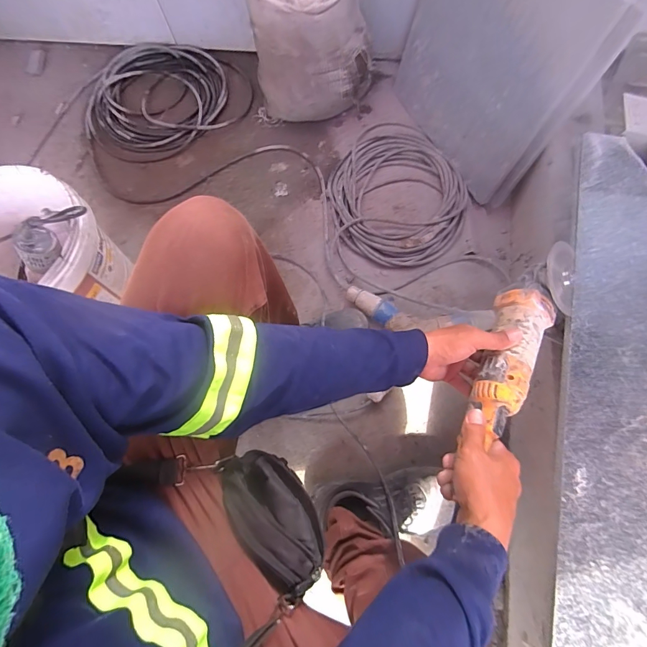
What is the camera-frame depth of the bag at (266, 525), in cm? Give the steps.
Edge pixels: (234, 456), (310, 588)
True span across the line of sight: about 17.0 cm
Span in pixels = sqrt((310 - 234)^2 + (588 - 456)^2) = 152 px
Focal length: about 370 px
Depth = focal length * true span / span in pixels = 370 * 17.0 / 152 = 41.4 cm
